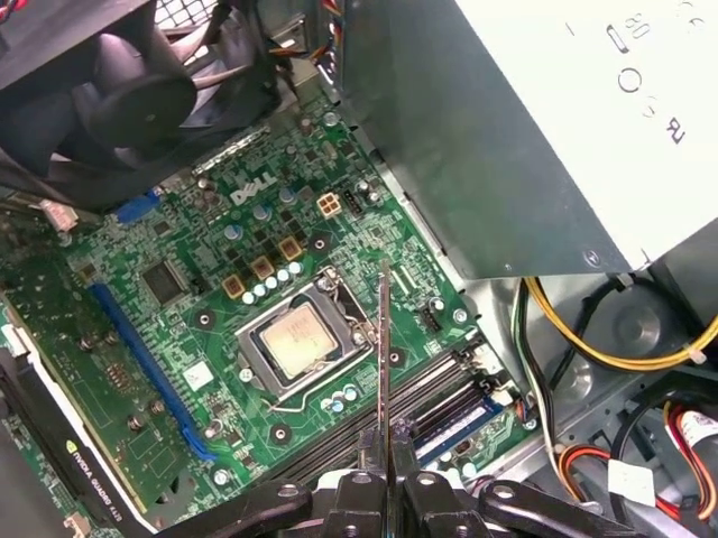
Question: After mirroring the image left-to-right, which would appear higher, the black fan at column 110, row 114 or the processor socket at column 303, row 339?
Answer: the black fan

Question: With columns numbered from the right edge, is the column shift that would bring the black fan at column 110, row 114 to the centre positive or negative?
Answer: negative

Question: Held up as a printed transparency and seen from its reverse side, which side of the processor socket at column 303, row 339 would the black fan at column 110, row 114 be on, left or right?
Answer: right

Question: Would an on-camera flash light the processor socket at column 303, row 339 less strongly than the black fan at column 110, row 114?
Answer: yes

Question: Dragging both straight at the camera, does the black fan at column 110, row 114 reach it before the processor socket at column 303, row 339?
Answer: yes

